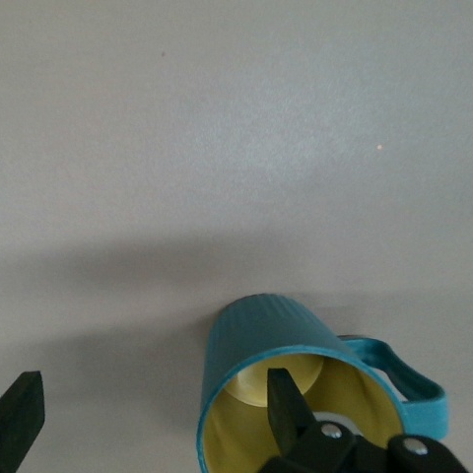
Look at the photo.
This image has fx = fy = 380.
How much further along its pointing direction must the tool tip go to reach the level of the cup @ (259,330)? Report lengths in cm. Tell me briefly.
Answer:
1.0 cm along the approach axis.
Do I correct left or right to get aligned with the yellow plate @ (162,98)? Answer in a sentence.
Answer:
There isn't a yellow plate in this view.
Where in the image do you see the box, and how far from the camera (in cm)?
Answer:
I can't find the box in this picture.
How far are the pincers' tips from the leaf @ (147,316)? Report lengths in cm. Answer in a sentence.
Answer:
I can't answer that: there isn't a leaf in the photo.
